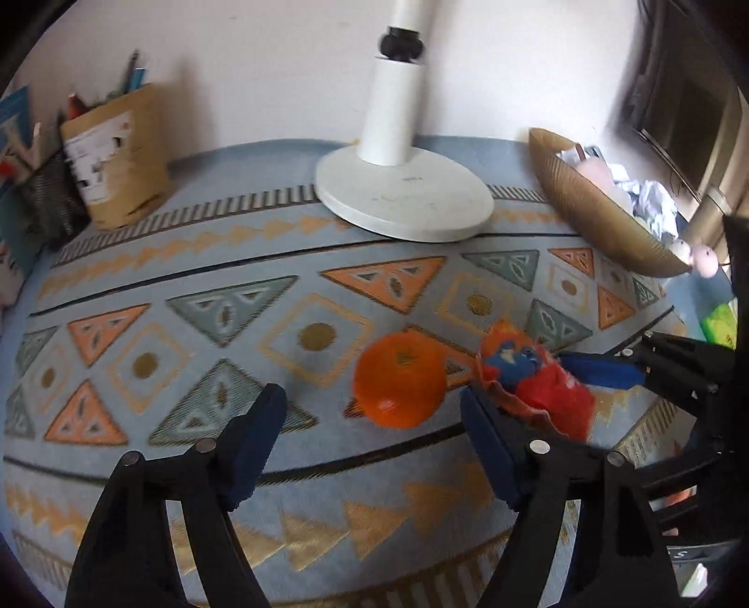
**which direction does the brown bowl near (604, 219) need to be dragged to reach the orange fruit near (400, 379), right or left?**
left

**Is the orange fruit near (400, 379) thinner than 2 cm across?**
no

**Would you say the orange fruit near (400, 379) is closer to the viewer than the brown bowl near (604, 219), or farther from the viewer?**
closer

**Down or up: in the picture, where is the brown bowl near (604, 219) compared with the orange fruit near (400, 379)?**
up

